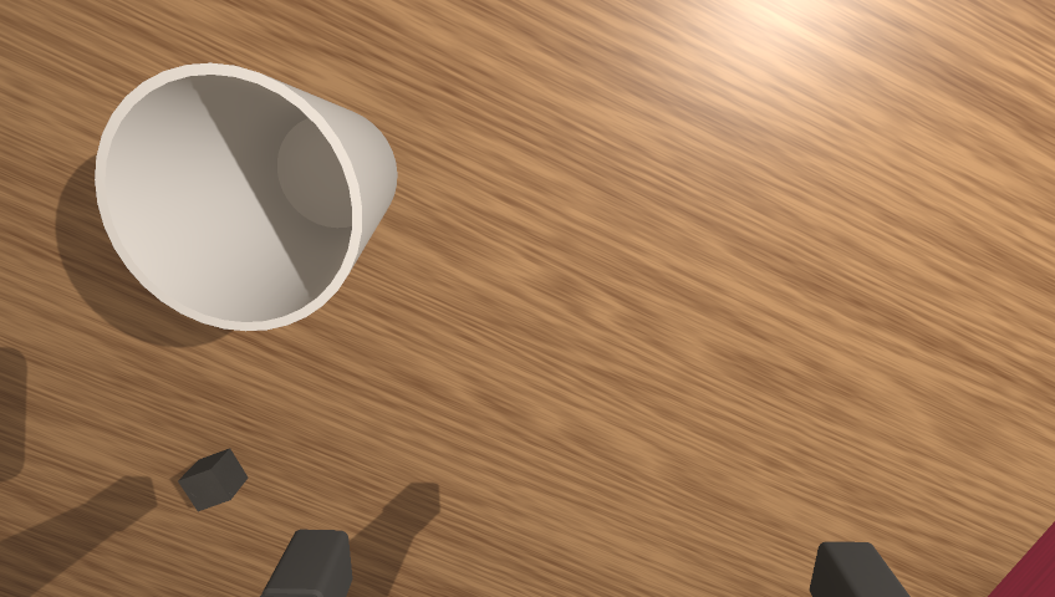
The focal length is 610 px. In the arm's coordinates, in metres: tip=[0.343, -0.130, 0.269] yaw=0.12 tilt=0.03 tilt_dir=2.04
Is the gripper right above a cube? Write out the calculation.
Cube: pixel (213, 480)
Going straight down, the gripper lands at: (558, 288)
Error right in the picture ≈ -0.168 m
Error up in the picture ≈ -0.099 m
Picture right, in the arm's axes = (cos(yaw), sin(yaw)) = (cos(0.12), sin(0.12)) = (0.993, 0.120)
Picture up, in the arm's axes = (-sin(yaw), cos(yaw)) = (-0.120, 0.993)
Move = error right × picture right + error up × picture up = -0.168 × (0.993, 0.120) + (-0.099) × (-0.120, 0.993) = (-0.155, -0.118) m
Goal = tip + move = (0.343, -0.130) + (-0.155, -0.118) = (0.188, -0.248) m
Distance to move = √((-0.155)² + (-0.118)²) = 0.195 m
Lined up (within 0.02 m)? 0.195 ≥ 0.02, so no
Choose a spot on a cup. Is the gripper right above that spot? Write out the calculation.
Cup: pixel (240, 193)
Going straight down, the gripper lands at: (558, 288)
Error right in the picture ≈ -0.129 m
Error up in the picture ≈ 0.046 m
Picture right, in the arm's axes = (cos(yaw), sin(yaw)) = (cos(0.12), sin(0.12)) = (0.993, 0.120)
Picture up, in the arm's axes = (-sin(yaw), cos(yaw)) = (-0.120, 0.993)
Move = error right × picture right + error up × picture up = -0.129 × (0.993, 0.120) + 0.046 × (-0.120, 0.993) = (-0.134, 0.030) m
Goal = tip + move = (0.343, -0.130) + (-0.134, 0.030) = (0.209, -0.100) m
Distance to move = √((-0.134)² + 0.030²) = 0.137 m
Lined up (within 0.02 m)? 0.137 ≥ 0.02, so no
